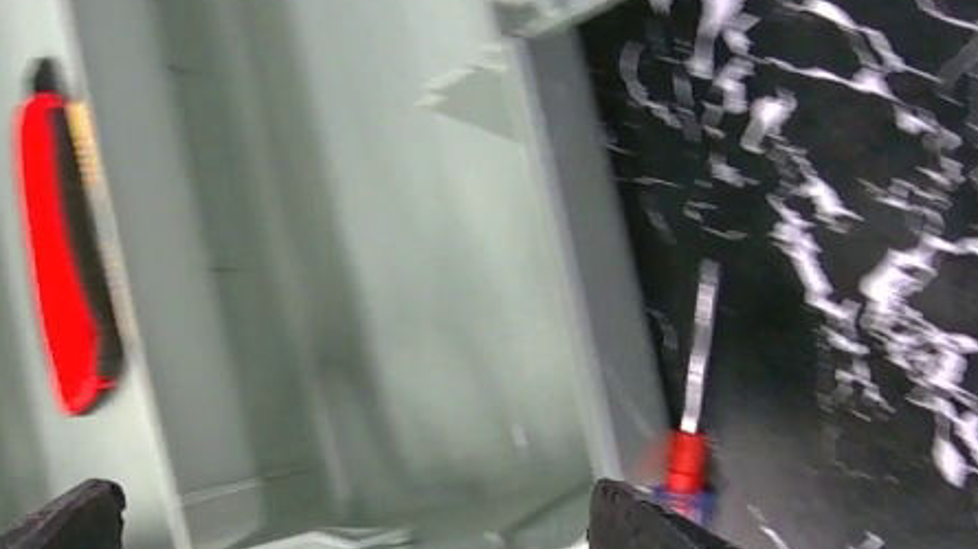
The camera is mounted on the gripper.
Q1. How far does the TCP still need to travel forward to reach the level of the screwdriver? [mm] Leave out the unit.
A1. 113

Q2. so is the screwdriver left of the tool tip or what
A2. no

